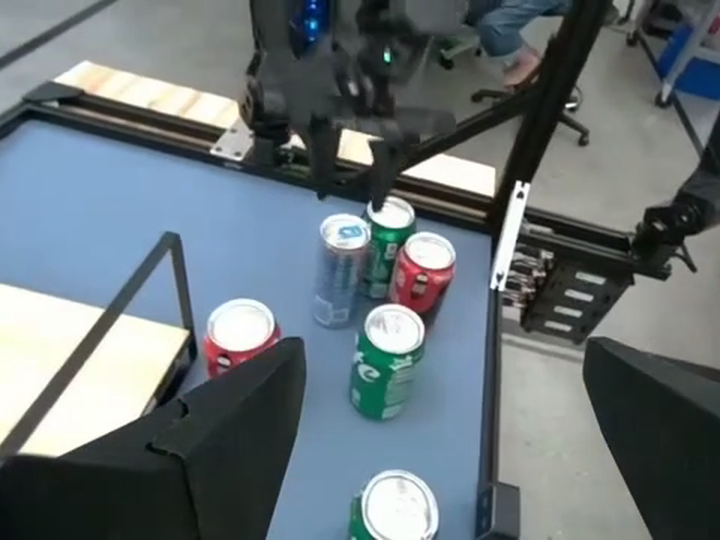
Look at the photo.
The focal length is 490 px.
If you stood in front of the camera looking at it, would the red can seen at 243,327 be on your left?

no

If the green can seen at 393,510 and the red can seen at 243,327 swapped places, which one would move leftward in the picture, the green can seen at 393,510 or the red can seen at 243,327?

the green can

